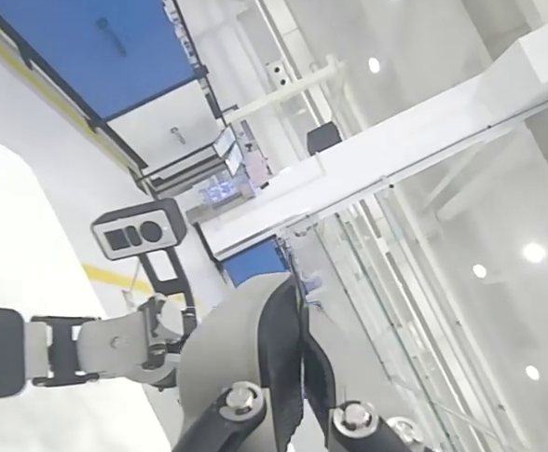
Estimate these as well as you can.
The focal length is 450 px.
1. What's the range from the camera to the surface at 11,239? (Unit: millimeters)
Around 611 millimeters
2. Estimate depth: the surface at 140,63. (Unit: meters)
Around 3.047 meters
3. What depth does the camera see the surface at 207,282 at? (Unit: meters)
Around 3.994 meters
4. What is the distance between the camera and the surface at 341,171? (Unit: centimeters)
Around 420.7 centimeters
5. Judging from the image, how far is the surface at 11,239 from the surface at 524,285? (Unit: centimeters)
Around 490.7 centimeters
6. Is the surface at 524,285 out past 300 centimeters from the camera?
Yep
